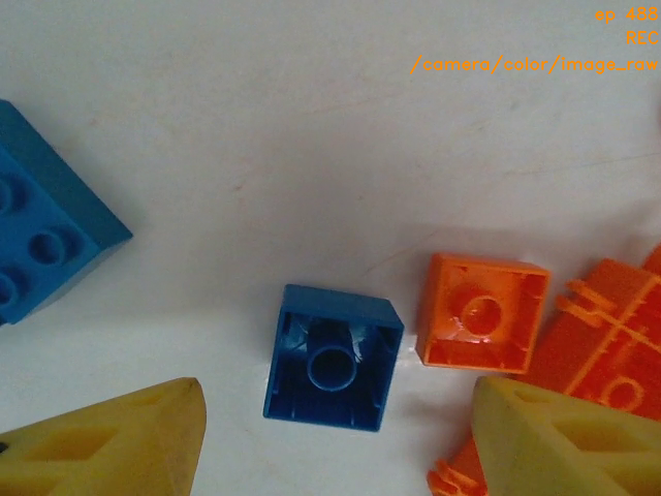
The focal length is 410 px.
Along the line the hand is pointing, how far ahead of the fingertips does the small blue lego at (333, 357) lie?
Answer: 20 mm
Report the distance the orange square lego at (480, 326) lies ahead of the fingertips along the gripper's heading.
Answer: 29 mm
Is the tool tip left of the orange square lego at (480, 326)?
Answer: yes
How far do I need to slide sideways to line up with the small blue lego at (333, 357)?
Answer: left by 1 mm
